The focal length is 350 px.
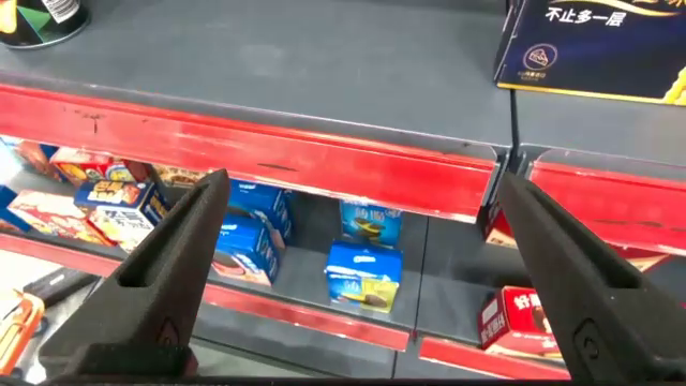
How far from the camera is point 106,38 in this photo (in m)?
0.28

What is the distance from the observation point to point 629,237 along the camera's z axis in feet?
0.68

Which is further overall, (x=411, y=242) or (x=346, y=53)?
(x=411, y=242)

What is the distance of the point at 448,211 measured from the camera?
22.5cm

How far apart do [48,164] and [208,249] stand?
0.82 meters

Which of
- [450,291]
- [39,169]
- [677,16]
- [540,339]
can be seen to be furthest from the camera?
[39,169]

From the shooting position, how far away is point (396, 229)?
58.2 centimetres

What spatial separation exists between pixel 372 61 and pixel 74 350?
0.23 m

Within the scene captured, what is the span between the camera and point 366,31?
0.885 feet

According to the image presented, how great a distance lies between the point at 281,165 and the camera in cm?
23.5

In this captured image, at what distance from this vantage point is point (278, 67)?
24.9 cm

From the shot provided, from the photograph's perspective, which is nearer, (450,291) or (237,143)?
(237,143)

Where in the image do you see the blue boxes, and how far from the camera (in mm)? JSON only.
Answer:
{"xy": [364, 273], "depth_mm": 477}

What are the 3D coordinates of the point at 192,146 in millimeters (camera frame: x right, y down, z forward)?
(-103, -32, 242)

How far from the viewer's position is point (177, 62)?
0.26 m

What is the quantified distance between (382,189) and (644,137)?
15.1cm

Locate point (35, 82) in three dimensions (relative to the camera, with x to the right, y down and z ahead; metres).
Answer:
(-0.219, -0.079, 0.249)

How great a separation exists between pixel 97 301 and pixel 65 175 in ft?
2.59
